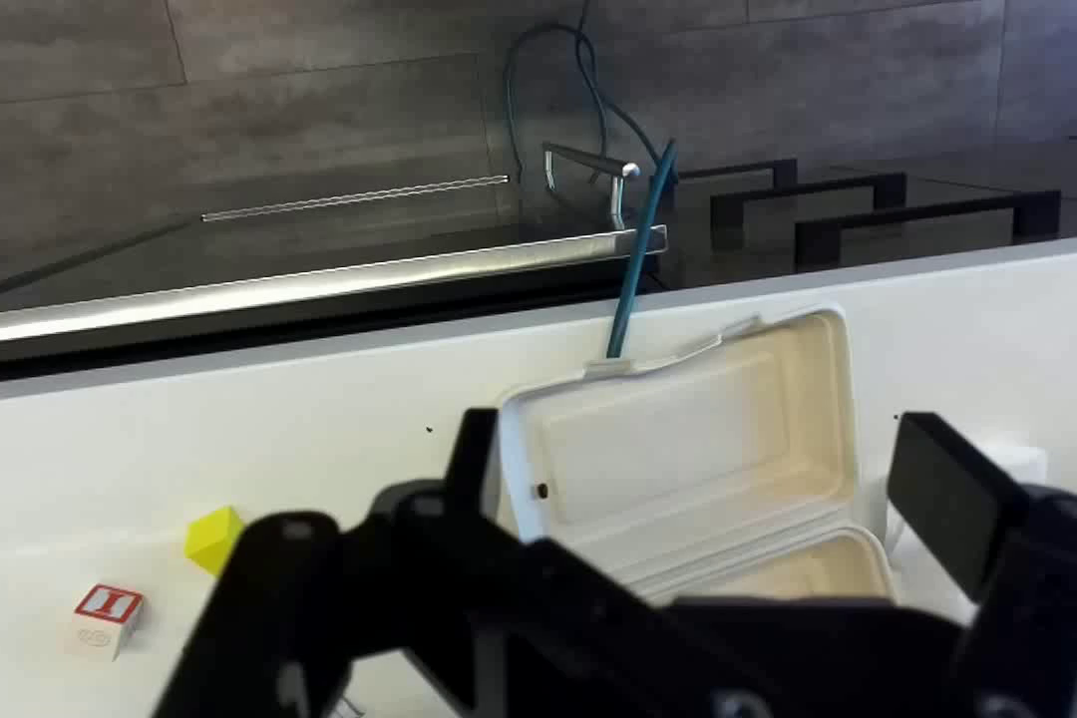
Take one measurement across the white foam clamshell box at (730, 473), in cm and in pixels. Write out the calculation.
Actual size: about 22.4 cm
Endpoints: (512, 513), (856, 451)
Size in the image = sqrt((856 - 512)^2 + (513 - 451)^2) = 350 px
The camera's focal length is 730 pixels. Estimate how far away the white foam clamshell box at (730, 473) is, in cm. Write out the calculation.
Depth = focal length * actual size / size in the image = 730 * 22.4 / 350 = 46.7 cm
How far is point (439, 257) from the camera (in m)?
0.477
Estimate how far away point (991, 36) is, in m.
1.304
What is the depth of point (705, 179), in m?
1.259
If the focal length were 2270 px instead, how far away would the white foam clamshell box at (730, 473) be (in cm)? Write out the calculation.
Depth = focal length * actual size / size in the image = 2270 * 22.4 / 350 = 145.3 cm
